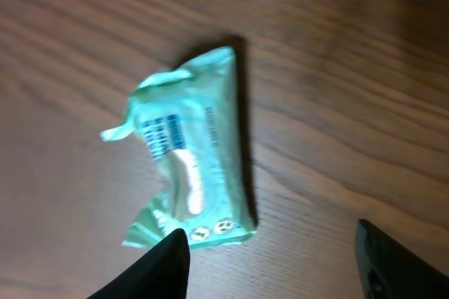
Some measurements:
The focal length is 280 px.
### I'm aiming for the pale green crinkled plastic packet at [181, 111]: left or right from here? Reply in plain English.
Measured against the claw, the pale green crinkled plastic packet at [181, 111] lies left.

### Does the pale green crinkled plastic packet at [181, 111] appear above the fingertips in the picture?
Yes.

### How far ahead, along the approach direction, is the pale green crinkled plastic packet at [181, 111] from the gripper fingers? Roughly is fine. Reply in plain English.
The axial distance from the jaws to the pale green crinkled plastic packet at [181, 111] is 6 cm.

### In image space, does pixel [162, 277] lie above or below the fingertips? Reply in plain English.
Pixel [162, 277] appears below the fingertips in the picture.

